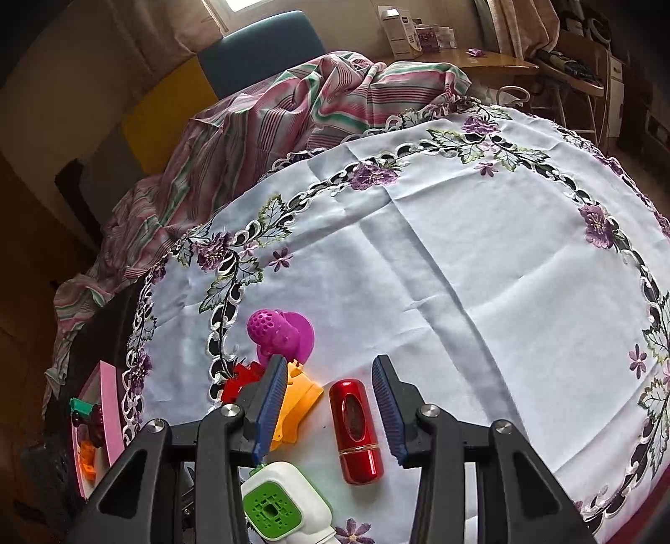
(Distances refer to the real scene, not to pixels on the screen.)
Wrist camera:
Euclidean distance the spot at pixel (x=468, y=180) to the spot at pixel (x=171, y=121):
886 mm.
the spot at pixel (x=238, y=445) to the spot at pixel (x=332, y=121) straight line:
434 mm.
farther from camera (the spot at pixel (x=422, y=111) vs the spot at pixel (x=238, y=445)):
The spot at pixel (x=422, y=111).
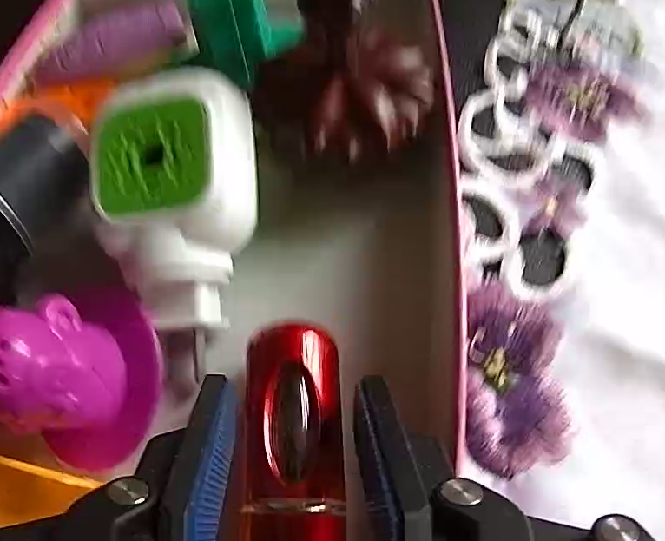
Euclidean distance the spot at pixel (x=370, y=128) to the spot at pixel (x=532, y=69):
108 mm.
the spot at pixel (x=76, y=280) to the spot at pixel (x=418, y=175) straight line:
127 mm.
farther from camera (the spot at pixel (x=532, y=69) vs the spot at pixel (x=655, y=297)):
The spot at pixel (x=532, y=69).
